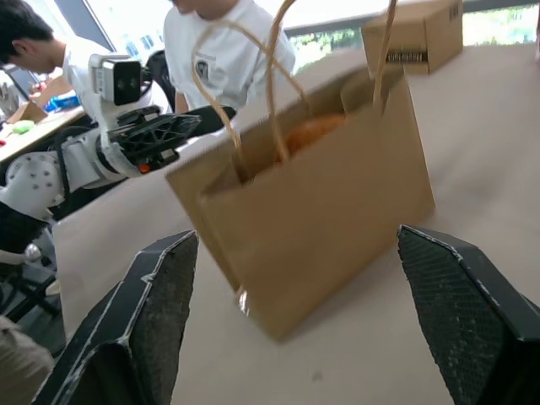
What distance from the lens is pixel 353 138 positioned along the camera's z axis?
0.242 m

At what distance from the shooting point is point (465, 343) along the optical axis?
0.229 ft

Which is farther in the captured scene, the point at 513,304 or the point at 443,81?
the point at 443,81

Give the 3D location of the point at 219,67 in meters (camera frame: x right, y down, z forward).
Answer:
(-0.128, -0.368, 0.892)

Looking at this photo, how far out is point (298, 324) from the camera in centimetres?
27.6

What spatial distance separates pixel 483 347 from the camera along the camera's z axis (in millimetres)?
64

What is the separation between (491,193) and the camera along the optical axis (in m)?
0.310

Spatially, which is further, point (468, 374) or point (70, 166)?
point (70, 166)

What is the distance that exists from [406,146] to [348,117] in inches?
2.66

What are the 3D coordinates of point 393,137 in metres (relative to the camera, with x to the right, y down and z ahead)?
(0.101, -0.052, 0.263)

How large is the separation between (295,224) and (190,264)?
14.9cm

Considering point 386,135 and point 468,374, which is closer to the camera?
point 468,374

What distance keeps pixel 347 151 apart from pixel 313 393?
17.5 centimetres

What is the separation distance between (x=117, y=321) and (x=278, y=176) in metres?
0.169

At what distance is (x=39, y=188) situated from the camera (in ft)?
1.148

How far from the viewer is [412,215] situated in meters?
0.301

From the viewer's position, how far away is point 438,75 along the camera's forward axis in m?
0.529
